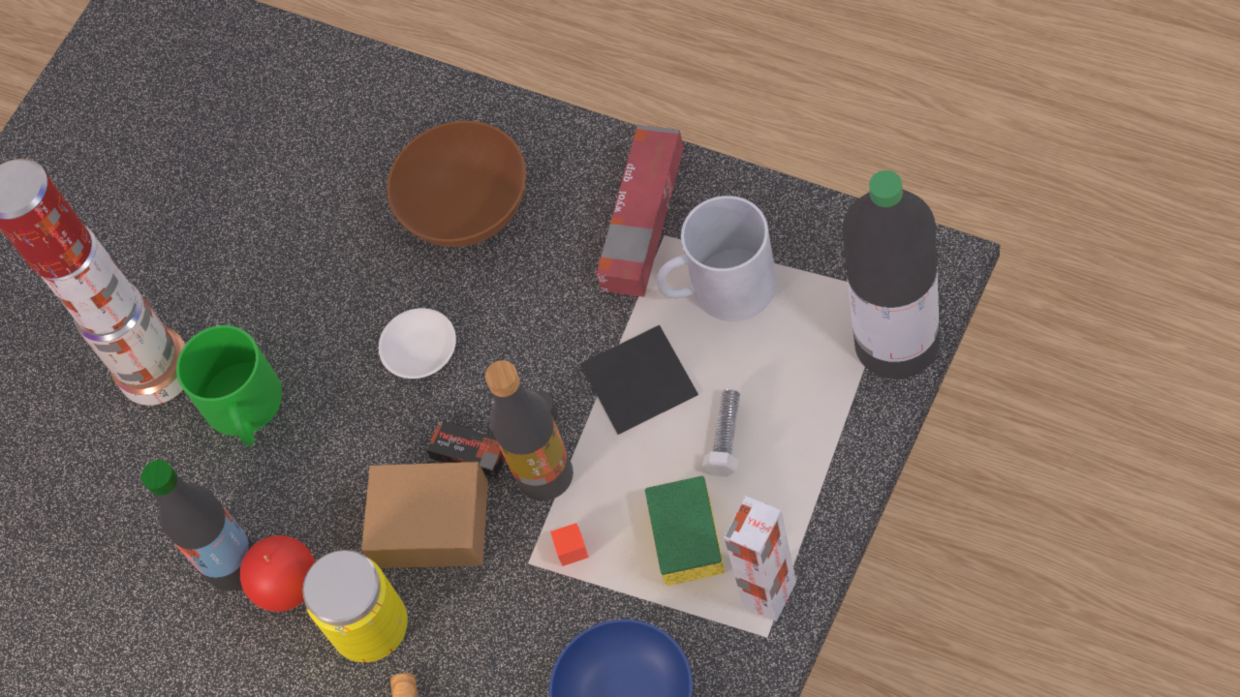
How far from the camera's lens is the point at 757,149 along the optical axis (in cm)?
319.3

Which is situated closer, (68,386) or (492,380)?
(492,380)

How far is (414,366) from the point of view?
2.256 meters

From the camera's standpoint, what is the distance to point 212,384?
89.87 inches

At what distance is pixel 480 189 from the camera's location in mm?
2348

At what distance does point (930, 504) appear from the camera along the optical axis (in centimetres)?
288.5

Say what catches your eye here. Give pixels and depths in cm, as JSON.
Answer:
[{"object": "bottle", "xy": [527, 436], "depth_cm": 203.6}]

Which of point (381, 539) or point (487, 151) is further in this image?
point (487, 151)

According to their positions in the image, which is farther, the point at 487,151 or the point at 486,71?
the point at 486,71

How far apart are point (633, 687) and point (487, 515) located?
0.807ft

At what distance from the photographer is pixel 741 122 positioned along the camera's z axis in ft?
10.562

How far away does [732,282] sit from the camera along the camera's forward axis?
215.2 cm

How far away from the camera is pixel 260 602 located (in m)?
2.109

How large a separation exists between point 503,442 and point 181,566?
1.298 feet

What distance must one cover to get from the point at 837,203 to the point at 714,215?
158mm

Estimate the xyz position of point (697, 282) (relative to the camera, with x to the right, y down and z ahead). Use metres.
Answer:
(0.080, -0.069, 2.184)

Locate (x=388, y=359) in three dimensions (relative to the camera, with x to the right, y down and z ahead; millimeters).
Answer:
(-248, 12, 2254)

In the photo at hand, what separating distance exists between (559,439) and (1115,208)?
126.8 centimetres
